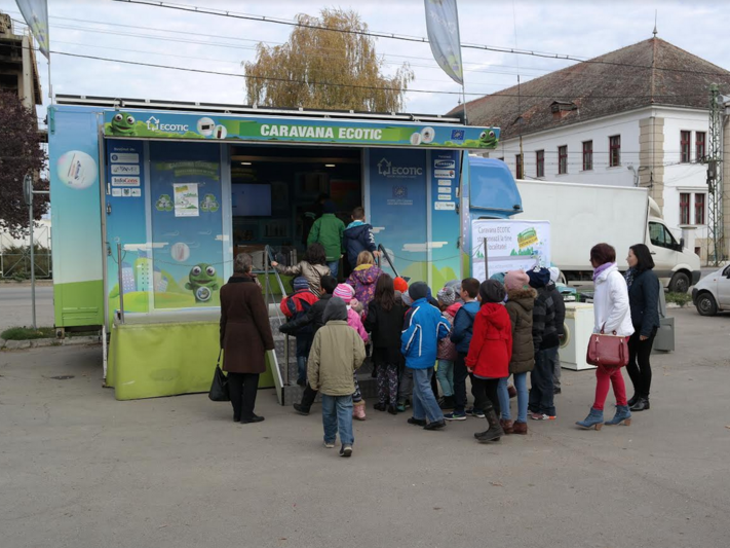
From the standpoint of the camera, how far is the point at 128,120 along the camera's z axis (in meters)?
8.67

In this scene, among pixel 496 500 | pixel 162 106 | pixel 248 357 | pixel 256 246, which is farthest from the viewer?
pixel 256 246

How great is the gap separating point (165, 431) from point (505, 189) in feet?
31.7

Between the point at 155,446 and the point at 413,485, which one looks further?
the point at 155,446

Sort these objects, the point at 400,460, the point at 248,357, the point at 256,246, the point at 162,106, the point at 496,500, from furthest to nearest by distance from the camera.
the point at 256,246 → the point at 162,106 → the point at 248,357 → the point at 400,460 → the point at 496,500

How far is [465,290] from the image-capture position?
25.0 feet

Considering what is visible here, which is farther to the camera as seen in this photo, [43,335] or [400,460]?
[43,335]

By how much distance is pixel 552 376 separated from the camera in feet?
25.8

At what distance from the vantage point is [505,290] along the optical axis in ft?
23.4

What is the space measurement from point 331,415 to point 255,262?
16.3ft

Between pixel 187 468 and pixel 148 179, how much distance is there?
5003 millimetres

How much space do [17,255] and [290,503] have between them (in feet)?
105

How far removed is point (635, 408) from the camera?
8.00 metres

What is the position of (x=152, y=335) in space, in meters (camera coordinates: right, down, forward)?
(-2.63, 0.76, 8.78)

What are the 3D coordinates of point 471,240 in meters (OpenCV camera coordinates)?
(1.73, -0.55, 11.37)

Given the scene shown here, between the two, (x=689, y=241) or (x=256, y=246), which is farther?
(x=689, y=241)

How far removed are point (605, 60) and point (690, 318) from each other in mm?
34777

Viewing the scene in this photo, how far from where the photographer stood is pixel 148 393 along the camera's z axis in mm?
8808

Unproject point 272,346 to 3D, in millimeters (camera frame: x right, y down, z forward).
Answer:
(-1018, 803, 7793)

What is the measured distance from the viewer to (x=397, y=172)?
11.1 m

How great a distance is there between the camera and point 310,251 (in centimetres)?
870

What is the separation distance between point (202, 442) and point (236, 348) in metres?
1.13

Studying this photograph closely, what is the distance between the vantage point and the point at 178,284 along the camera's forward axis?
32.9 feet
